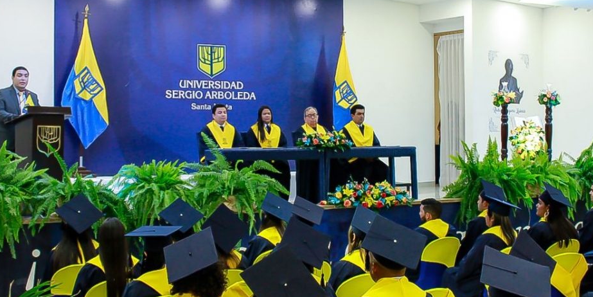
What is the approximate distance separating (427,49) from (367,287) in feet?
32.0

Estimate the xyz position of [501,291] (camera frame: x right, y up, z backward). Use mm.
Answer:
(715, -499, -2466)

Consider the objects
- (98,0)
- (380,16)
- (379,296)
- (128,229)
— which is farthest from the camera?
(380,16)

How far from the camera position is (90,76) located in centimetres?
959

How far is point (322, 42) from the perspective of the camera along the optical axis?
1150 centimetres

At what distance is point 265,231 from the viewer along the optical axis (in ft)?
14.2

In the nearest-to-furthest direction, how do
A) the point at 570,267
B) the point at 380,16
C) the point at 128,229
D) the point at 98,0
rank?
1. the point at 570,267
2. the point at 128,229
3. the point at 98,0
4. the point at 380,16

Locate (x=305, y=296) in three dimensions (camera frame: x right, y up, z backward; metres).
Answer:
(0.03, -0.53, -2.52)

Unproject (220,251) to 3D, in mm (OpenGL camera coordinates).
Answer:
(-391, -531, -3639)

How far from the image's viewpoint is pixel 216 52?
10641 mm

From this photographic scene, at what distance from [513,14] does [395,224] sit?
34.5ft

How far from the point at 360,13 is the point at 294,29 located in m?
1.30

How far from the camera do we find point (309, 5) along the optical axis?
37.3 feet

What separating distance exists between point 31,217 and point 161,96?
5.28 m

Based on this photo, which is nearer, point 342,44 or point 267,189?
point 267,189

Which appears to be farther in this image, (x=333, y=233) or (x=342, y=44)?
(x=342, y=44)

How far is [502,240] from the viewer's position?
14.9ft

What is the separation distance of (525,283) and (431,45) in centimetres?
1072

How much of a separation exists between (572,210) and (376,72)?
5.60 meters

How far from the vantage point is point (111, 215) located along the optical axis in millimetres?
5381

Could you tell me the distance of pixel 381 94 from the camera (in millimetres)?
12188

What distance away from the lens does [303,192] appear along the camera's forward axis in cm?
821

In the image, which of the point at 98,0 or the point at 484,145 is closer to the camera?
the point at 98,0
